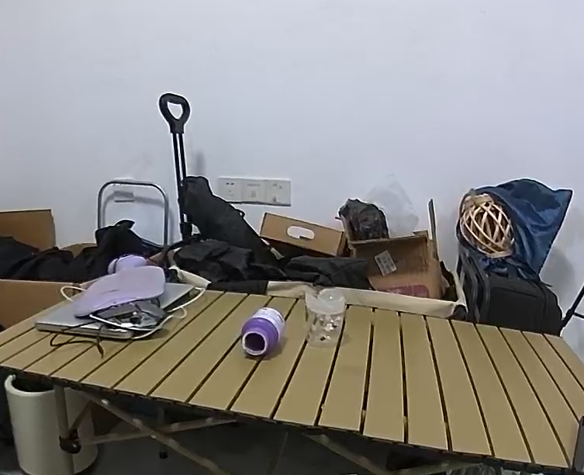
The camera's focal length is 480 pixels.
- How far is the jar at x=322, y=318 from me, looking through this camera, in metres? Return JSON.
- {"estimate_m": 0.812}
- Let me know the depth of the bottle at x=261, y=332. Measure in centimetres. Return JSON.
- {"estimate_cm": 75.1}
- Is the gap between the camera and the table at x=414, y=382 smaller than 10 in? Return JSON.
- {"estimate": false}
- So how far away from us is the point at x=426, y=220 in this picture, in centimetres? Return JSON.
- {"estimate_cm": 152.9}
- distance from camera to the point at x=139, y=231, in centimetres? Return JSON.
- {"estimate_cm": 172.8}
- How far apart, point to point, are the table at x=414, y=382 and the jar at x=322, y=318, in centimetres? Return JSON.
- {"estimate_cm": 19.6}
